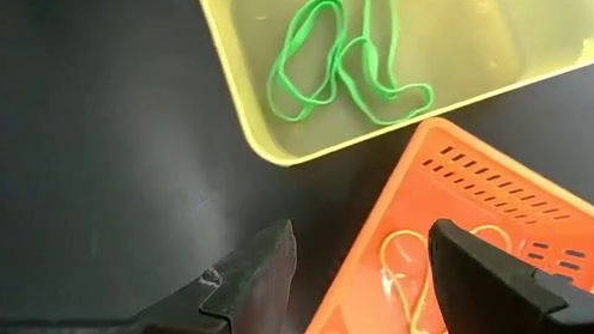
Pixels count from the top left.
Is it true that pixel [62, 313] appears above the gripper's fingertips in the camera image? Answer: no
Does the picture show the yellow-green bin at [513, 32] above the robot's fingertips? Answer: yes
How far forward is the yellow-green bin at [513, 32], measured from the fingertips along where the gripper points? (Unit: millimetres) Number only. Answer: 166
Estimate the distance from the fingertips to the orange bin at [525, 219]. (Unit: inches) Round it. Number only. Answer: 6
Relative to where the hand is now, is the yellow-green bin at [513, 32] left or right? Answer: right
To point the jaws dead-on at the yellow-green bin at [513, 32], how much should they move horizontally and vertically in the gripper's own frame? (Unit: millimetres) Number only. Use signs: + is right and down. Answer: (104, -55)
